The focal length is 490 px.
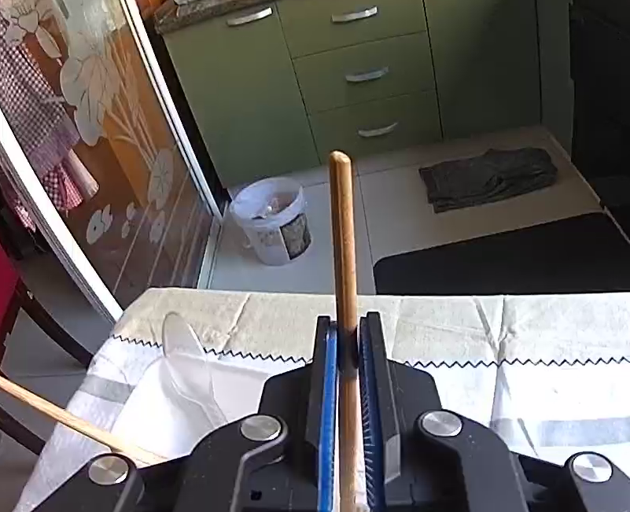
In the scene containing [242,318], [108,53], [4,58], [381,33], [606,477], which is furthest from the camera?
[381,33]

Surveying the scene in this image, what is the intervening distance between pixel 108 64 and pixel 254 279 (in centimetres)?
81.2

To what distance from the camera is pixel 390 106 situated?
1.646 meters

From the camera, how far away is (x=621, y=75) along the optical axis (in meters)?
0.959

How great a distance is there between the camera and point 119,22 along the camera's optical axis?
1.233 metres

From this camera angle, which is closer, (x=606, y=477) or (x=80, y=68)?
(x=606, y=477)

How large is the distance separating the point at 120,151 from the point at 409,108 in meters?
1.003

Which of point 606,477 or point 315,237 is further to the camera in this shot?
point 315,237

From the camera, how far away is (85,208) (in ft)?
3.249

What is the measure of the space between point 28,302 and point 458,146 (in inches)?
62.56

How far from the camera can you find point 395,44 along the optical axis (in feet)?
4.863

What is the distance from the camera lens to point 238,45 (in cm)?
147.8

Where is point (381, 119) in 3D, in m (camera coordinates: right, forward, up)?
(0.239, 1.684, 0.491)

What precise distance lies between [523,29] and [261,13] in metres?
0.890

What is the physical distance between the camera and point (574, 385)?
0.320 m

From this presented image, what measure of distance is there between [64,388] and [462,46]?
1.762m

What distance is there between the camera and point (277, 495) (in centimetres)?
7.3

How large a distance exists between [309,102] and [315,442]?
165.3 cm

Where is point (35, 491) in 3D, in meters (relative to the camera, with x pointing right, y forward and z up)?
(-0.262, 0.360, -0.225)

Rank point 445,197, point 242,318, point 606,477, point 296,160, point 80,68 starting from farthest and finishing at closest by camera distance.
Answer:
point 296,160 > point 445,197 > point 80,68 > point 242,318 > point 606,477

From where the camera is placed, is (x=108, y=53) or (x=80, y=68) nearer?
(x=80, y=68)

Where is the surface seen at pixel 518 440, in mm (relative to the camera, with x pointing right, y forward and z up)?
(141, 304, -133)

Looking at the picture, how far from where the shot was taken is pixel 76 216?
0.950 metres
